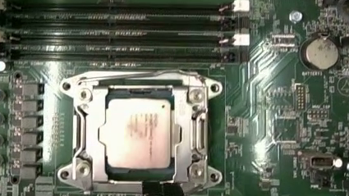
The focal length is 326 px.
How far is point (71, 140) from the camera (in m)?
0.205
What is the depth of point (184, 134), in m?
0.198
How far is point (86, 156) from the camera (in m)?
0.202
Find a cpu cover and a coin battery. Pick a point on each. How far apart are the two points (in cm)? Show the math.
Cpu cover: pixel (190, 132), depth: about 19.8 cm
Coin battery: pixel (320, 53), depth: about 20.1 cm
Offset across the image: about 9.4 cm
Depth offset = 20.1 - 19.8 = 0.3 cm
Total distance = sqrt(offset across the image^2 + depth offset^2) = sqrt(9.4^2 + 0.3^2) = 9.4 cm
